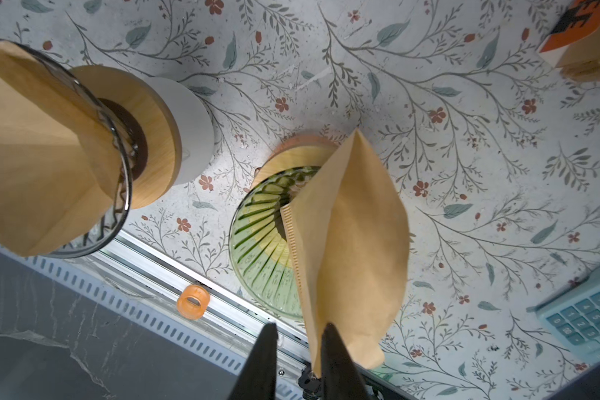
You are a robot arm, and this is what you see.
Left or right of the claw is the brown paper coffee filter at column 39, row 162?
Left.
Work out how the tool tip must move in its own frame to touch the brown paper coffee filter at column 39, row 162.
5.2 inches left, 1.7 inches up and 2.4 inches forward.
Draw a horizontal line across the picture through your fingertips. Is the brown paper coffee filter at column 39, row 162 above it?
Yes.
